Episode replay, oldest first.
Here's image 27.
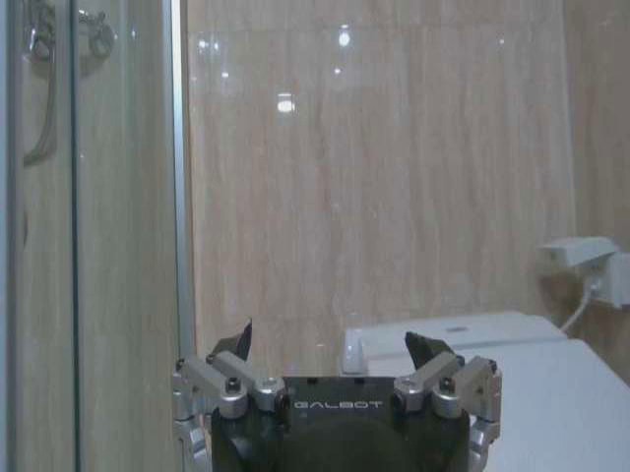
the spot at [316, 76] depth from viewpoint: 0.803 metres
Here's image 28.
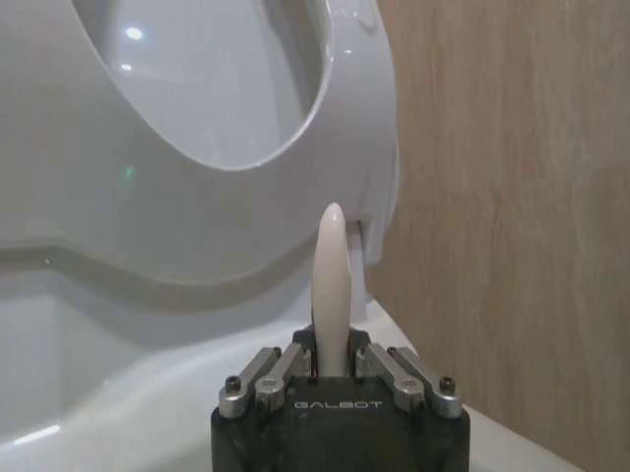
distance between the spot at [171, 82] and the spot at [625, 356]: 0.650 metres
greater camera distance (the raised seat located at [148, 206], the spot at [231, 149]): the spot at [231, 149]
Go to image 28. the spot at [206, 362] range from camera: 0.287 metres
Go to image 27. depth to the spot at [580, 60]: 0.828 metres
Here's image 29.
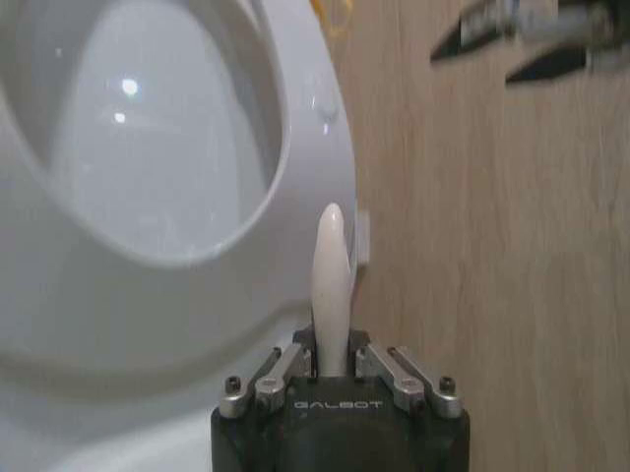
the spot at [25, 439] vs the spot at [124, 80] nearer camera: the spot at [25, 439]
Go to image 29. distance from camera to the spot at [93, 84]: 0.292 metres
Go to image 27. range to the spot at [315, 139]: 0.787 metres
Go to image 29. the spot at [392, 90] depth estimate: 0.730 metres
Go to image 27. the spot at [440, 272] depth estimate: 0.753 metres
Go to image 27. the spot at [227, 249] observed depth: 0.764 metres
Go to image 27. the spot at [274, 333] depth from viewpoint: 0.740 metres
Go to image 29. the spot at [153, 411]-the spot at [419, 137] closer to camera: the spot at [153, 411]
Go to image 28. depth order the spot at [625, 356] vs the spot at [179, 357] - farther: the spot at [625, 356]
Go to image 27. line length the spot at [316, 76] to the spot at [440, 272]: 0.471 metres
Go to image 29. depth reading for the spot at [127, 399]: 0.270 metres
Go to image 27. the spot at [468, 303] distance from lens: 0.757 metres
